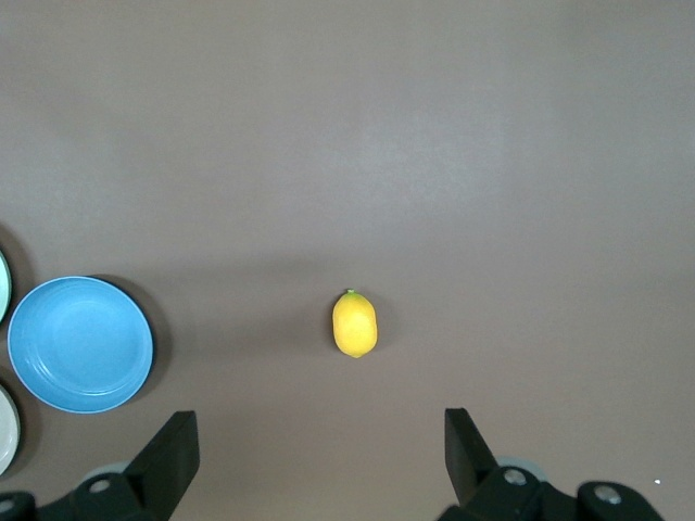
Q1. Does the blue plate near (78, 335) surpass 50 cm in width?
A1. No

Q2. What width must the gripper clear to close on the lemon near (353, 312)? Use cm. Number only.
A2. 5.6

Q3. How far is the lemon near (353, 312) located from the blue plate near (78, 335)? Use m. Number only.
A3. 0.398

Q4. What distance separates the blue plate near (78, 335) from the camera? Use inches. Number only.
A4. 23.5

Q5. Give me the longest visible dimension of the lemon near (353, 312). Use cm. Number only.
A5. 9.1

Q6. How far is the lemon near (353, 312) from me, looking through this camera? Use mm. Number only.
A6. 553

